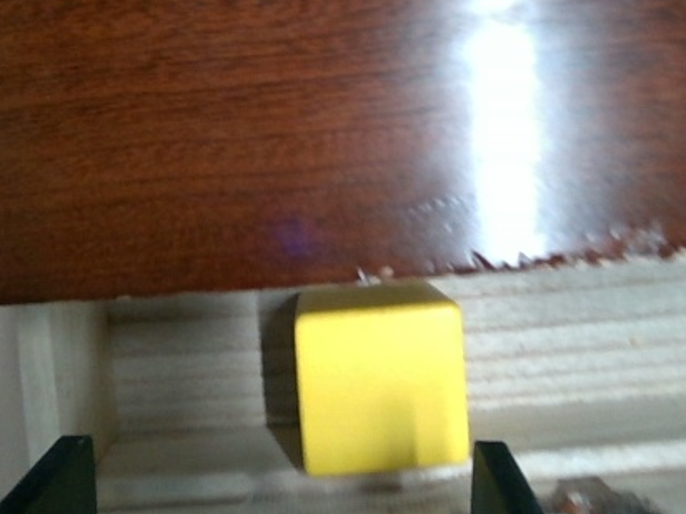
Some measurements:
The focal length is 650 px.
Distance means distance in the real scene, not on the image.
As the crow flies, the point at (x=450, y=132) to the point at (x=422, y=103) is 0.009 metres.
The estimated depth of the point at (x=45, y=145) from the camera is 0.145 metres.
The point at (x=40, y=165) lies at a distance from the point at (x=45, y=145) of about 0.005 metres.
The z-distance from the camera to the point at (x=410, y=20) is 0.145 metres.
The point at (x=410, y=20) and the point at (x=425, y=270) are 0.057 metres apart.
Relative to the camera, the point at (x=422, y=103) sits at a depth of 0.147 metres.
